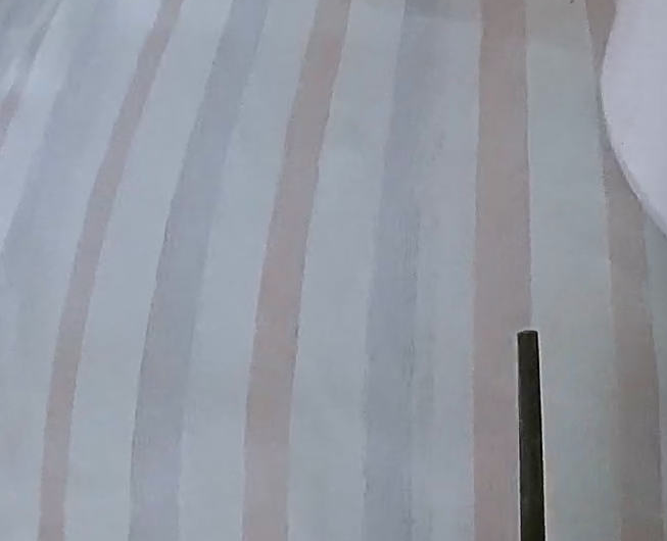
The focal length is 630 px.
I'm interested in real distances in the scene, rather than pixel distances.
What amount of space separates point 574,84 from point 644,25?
62 mm

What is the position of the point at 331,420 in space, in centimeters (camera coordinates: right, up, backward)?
(-0.1, -3.9, -16.6)

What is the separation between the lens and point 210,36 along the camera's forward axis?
24.3 centimetres

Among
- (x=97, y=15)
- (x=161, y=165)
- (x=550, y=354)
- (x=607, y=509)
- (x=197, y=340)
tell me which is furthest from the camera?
(x=97, y=15)

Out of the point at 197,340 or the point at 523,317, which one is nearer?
the point at 523,317

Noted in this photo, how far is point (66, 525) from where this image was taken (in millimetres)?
175

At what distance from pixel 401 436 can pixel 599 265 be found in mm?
72

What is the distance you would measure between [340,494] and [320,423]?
20 mm

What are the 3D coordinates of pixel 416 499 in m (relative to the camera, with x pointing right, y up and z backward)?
(0.020, -0.058, -0.151)

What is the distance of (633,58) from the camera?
0.469 ft

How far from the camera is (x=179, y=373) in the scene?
0.184 meters

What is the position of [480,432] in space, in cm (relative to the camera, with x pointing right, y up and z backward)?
(3.7, -4.1, -15.4)

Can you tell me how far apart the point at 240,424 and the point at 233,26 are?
0.159 meters

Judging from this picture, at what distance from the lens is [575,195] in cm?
17.5

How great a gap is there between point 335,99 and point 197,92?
0.057 meters

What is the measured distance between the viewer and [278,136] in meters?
0.210

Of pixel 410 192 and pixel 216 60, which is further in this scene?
pixel 216 60

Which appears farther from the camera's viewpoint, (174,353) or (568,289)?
(174,353)

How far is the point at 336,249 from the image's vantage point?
186mm

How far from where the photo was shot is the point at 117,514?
172 mm

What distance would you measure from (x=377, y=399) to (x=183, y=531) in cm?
6.7

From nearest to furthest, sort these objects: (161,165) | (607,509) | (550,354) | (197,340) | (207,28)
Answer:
(607,509) < (550,354) < (197,340) < (161,165) < (207,28)

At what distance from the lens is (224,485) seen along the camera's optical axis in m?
0.166
